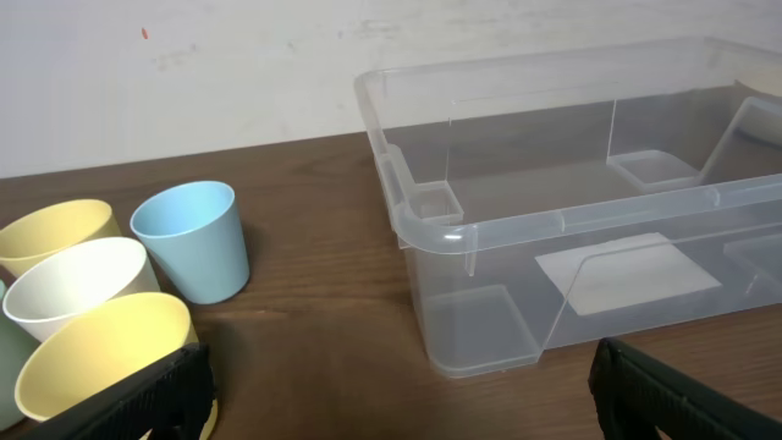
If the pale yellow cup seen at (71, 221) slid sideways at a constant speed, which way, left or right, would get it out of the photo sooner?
left
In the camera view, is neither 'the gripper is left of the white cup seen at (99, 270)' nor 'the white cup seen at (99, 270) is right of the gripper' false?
no
